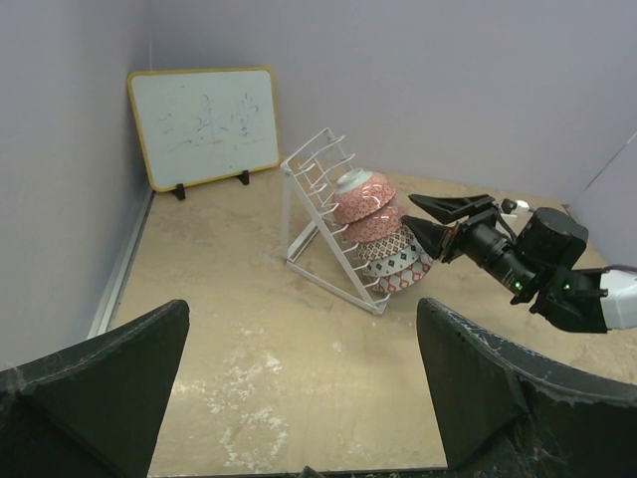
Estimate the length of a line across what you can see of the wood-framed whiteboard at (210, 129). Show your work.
Real size ≈ 20.8 cm
Opposite edges: (197, 70), (222, 177)
Size in the image = sqrt((222 - 197)^2 + (177 - 70)^2) = 110 px
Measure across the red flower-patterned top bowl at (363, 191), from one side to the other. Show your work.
Real size ≈ 8.9 cm
Opposite edges: (338, 203), (387, 179)
Size in the image = sqrt((387 - 338)^2 + (203 - 179)^2) = 55 px
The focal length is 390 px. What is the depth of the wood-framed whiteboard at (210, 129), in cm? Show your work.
Distance = focal length * real size / size in the image = 390 * 20.8 / 110 = 73.7 cm
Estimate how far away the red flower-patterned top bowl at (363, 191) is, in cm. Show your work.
Distance = focal length * real size / size in the image = 390 * 8.9 / 55 = 63.1 cm
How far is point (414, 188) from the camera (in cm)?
101.3
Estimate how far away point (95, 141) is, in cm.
54.2
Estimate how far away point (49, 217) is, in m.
0.434
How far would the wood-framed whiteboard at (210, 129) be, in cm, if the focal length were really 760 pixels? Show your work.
Distance = focal length * real size / size in the image = 760 * 20.8 / 110 = 143.7 cm
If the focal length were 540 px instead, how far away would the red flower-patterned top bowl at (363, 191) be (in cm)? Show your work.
Distance = focal length * real size / size in the image = 540 * 8.9 / 55 = 87.4 cm
